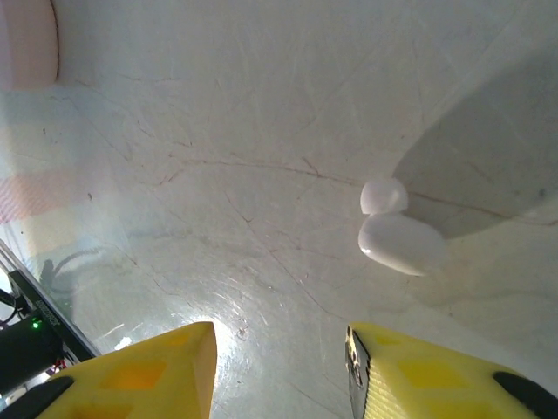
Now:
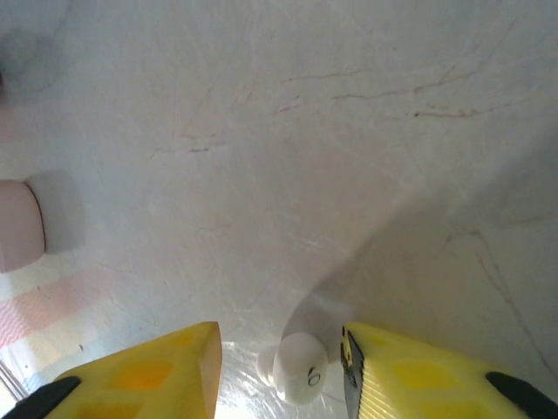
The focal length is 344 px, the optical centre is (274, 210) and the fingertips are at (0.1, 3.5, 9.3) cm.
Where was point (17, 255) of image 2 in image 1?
[27, 72]
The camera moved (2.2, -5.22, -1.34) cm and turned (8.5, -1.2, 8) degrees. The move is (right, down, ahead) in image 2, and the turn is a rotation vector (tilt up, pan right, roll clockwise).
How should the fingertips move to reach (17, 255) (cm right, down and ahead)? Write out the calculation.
In image 1: (27, 72)
Lens distortion: small
With the camera's turn undone = (27, 72) rotated by (-8.5, 1.2, -8) degrees = (35, 162)
Shift in y = 162 - 255 = -93 px
Pixels from centre = 162 - 210 = -48 px
Depth = (focal length · move down - pixels from centre · move ahead) / shift = (344 · (-5.22) - (-48) · (-1.34)) / (-93) = (-1795.68 - 64.32) / (-93) = -1860 / (-93) = 20.0 cm
Right of the camera ≈ -15.2 cm
Down from the camera ≈ 2.6 cm
Offset = (right, down, depth) - fingertips = (-15.2, 2.6, 20.0) - (0.1, 3.5, 9.3) = (-15.3, -0.9, 10.7) cm
Between the fingers? no
